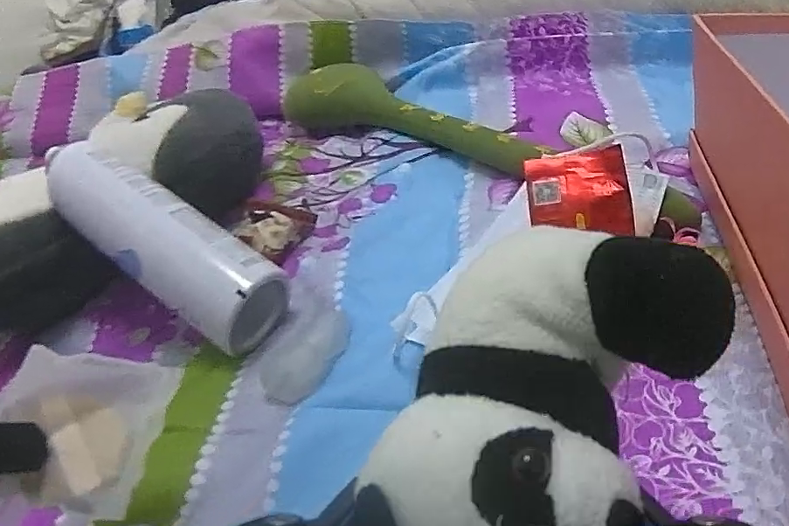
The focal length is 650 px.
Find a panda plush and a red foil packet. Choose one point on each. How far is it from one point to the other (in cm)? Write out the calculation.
Panda plush: at (495, 499), depth ≈ 10.8 cm
Red foil packet: at (577, 191), depth ≈ 34.0 cm
Offset across the image ≈ 11.4 cm
Depth offset = 34.0 − 10.8 = 23.2 cm
Straight-line distance = √(offset across the image² + depth offset²) = √(11.4² + 23.2²) = 25.8 cm
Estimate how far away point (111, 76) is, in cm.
67.3
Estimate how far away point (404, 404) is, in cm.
30.7
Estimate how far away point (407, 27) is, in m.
0.626
